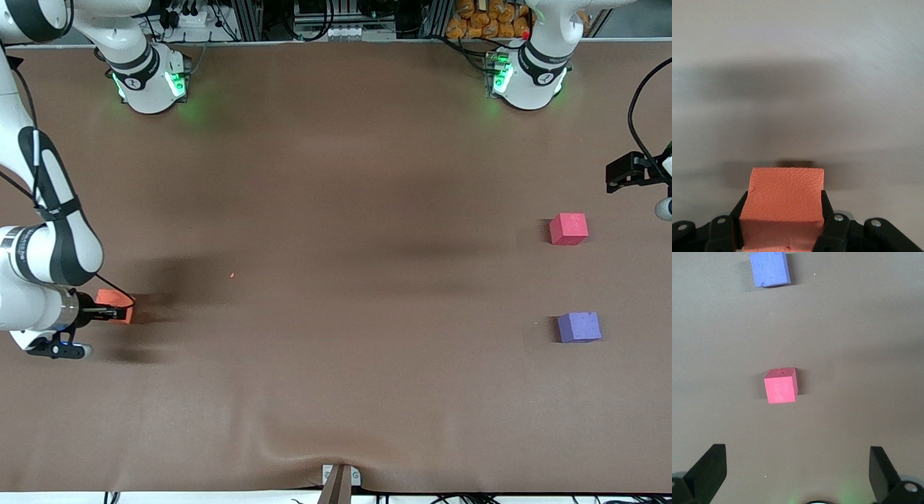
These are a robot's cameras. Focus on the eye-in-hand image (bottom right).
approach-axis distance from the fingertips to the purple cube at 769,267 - 11.8 in
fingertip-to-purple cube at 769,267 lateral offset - Left by 2.8 in
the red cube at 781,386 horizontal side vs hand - Left
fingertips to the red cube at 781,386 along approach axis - 14.0 in
